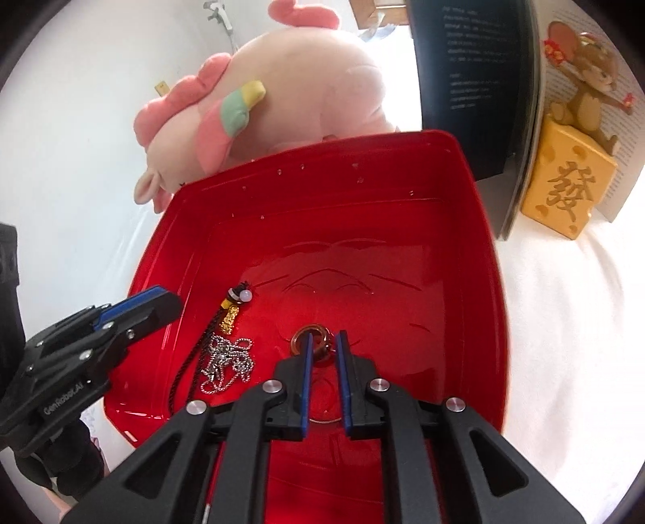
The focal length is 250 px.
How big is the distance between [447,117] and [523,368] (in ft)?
0.560

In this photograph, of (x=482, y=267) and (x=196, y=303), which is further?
(x=196, y=303)

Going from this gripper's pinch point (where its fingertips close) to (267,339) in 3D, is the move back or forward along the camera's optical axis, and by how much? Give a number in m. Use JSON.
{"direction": "forward", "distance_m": 0.049}

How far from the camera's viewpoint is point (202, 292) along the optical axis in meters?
0.225

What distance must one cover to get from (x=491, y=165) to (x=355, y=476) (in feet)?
0.867

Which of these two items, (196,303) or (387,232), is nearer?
(387,232)

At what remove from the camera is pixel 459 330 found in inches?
5.32

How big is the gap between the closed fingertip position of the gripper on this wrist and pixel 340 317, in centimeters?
4.2

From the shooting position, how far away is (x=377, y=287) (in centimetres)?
17.0

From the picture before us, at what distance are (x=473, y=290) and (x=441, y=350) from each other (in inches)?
1.72

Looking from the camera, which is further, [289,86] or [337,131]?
[337,131]

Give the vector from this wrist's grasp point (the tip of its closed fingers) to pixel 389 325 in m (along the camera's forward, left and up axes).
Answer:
(0.026, -0.043, 0.004)

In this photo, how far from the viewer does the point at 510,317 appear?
126 mm

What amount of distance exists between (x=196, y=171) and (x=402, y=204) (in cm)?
19.5

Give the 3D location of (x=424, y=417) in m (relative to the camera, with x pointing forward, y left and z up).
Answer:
(0.066, -0.034, -0.047)

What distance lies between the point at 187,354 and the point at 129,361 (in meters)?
0.058

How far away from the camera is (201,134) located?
0.173 m

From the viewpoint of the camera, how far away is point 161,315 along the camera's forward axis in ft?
0.396

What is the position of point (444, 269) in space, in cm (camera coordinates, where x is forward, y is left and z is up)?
(15.8, -8.6, 0.4)

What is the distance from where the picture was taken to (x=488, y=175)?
0.581 feet

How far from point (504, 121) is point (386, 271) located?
0.162 metres

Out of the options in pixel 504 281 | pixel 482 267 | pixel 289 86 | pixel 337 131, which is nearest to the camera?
pixel 482 267

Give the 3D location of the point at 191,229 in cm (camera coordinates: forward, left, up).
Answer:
(23.3, 13.9, 4.8)

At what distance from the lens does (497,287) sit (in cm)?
8.0

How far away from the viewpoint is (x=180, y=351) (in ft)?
0.659

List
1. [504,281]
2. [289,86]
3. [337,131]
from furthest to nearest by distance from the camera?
[337,131], [289,86], [504,281]

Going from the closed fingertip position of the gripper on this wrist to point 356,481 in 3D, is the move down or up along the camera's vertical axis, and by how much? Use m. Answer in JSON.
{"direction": "down", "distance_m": 0.091}
